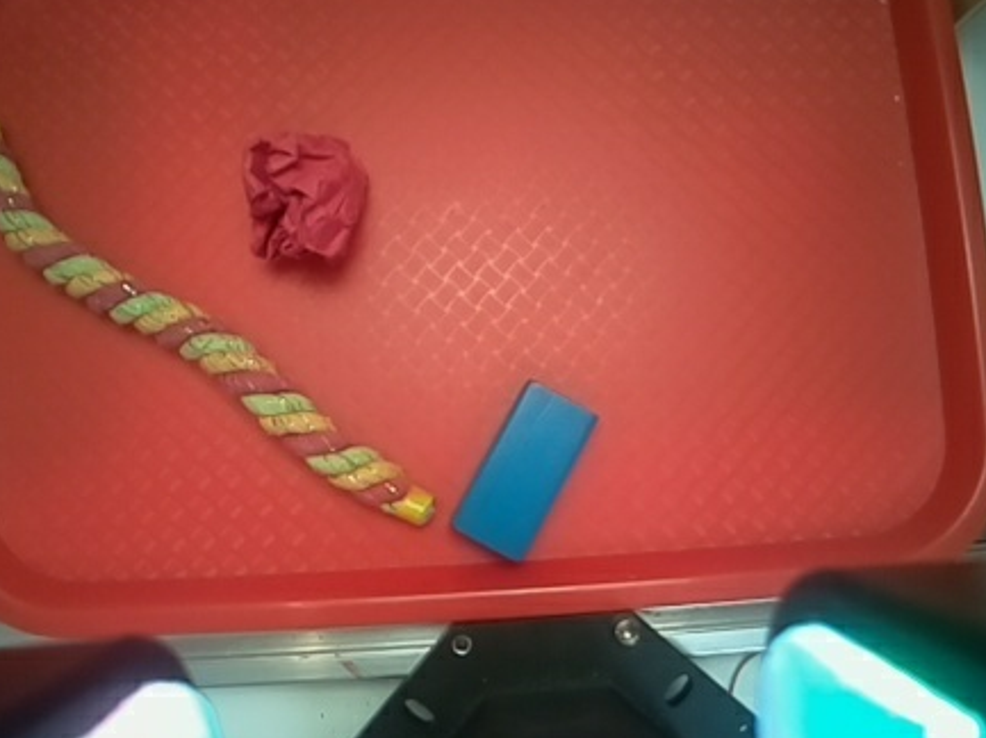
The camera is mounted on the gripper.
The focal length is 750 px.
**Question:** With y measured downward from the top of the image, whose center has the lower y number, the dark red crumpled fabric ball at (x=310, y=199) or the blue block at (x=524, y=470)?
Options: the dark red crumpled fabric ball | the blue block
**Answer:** the dark red crumpled fabric ball

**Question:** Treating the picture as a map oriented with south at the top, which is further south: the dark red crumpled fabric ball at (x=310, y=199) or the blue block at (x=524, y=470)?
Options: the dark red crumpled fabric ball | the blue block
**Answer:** the dark red crumpled fabric ball

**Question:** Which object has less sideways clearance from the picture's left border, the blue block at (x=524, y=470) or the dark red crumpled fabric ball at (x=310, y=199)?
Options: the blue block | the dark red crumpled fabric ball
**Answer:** the dark red crumpled fabric ball

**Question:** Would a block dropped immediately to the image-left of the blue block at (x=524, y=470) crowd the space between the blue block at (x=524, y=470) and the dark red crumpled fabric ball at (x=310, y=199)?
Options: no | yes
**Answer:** yes

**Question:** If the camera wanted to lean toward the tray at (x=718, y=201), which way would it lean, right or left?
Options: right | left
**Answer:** right

